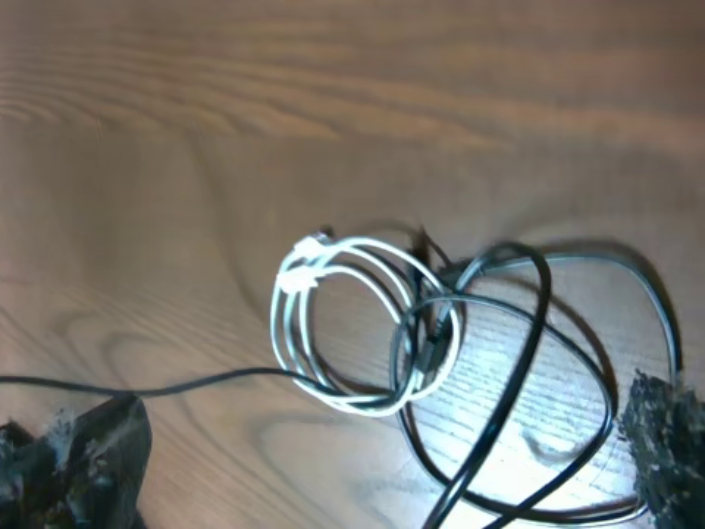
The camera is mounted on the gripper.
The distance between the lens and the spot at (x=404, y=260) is 27 cm.
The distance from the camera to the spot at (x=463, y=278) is 25 cm.
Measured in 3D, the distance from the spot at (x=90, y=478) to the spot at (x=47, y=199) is 53 cm.
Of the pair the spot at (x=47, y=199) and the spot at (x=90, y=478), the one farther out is the spot at (x=47, y=199).
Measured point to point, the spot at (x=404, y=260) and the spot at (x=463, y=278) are 4 cm apart.
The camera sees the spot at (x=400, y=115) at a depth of 27 cm.
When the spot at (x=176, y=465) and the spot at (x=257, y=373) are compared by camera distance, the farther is the spot at (x=176, y=465).
